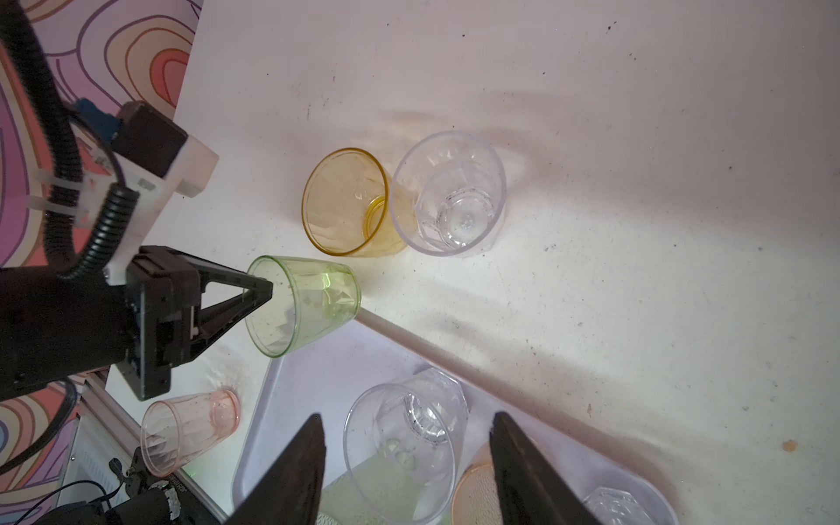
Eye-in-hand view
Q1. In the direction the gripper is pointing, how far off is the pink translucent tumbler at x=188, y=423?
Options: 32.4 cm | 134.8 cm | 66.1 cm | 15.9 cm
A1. 15.9 cm

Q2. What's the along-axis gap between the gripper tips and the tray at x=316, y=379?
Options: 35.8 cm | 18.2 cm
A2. 18.2 cm

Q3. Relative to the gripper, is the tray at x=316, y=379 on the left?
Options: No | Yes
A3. Yes

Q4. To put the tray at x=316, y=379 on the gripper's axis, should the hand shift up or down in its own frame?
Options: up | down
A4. down

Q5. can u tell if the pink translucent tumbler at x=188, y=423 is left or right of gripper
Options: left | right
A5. left

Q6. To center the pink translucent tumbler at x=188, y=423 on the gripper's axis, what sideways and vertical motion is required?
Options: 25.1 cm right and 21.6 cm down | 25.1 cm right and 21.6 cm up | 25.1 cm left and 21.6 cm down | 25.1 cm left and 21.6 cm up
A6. 25.1 cm left and 21.6 cm down

